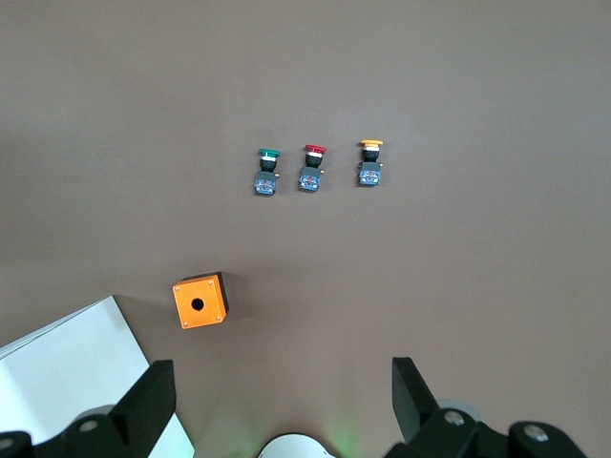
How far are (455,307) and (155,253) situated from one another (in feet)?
1.894

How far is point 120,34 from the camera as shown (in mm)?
638

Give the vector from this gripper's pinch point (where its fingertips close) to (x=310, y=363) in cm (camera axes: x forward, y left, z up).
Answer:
(55.2, -1.7, -19.8)

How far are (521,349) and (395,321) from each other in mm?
257

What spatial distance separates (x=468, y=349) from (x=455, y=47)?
0.561 metres

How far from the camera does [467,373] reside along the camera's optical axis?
72.1cm

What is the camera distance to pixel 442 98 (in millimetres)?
655

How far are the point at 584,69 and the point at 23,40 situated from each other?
3.236ft

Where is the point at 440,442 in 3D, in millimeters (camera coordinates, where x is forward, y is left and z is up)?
(94, -34, -54)

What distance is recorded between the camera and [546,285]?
0.699m

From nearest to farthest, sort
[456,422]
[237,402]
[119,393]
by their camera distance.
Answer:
1. [456,422]
2. [119,393]
3. [237,402]

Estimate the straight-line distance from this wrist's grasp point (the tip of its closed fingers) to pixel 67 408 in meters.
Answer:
0.471

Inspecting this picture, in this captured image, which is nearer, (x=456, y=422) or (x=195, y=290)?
(x=456, y=422)

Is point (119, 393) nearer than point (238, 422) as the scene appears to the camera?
Yes

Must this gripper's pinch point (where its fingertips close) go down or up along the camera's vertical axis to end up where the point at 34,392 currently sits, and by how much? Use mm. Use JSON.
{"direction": "down", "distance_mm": 136}

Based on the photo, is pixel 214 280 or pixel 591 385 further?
pixel 591 385

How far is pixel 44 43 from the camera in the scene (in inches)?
25.15

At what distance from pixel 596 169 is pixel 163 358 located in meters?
0.886

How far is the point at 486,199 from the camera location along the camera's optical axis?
67.8 cm

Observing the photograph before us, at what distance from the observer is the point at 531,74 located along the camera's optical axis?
65.0 cm

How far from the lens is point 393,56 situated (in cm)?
64.5

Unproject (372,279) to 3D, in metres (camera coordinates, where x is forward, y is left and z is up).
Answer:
(0.695, -0.123, -0.091)

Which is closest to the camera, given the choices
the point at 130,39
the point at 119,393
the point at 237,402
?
the point at 119,393

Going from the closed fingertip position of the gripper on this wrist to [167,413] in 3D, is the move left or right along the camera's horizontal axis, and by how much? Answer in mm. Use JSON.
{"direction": "left", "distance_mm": 43}

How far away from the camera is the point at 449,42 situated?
64.2 centimetres

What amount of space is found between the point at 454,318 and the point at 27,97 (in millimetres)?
881

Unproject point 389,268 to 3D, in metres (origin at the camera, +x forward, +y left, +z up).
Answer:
(0.693, -0.153, -0.072)
